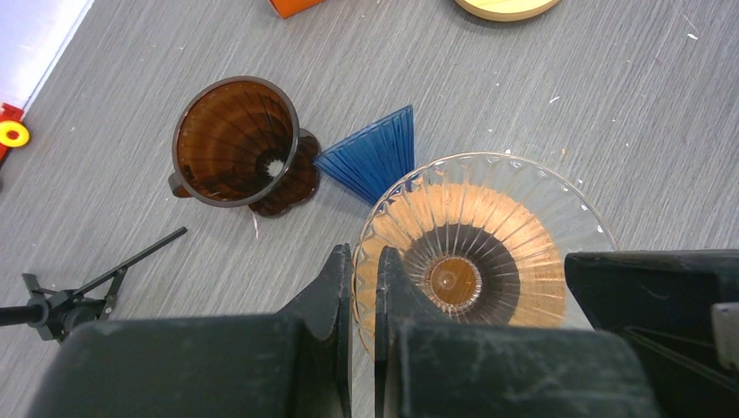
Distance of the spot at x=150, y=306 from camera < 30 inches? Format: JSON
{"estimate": true}
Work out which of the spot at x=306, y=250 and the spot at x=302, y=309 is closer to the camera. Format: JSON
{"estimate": "spot at x=302, y=309"}
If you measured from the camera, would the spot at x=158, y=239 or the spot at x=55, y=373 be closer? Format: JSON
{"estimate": "spot at x=55, y=373"}
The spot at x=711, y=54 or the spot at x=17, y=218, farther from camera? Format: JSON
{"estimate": "spot at x=17, y=218"}
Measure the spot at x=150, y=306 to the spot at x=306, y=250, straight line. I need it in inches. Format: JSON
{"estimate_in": 6.2}
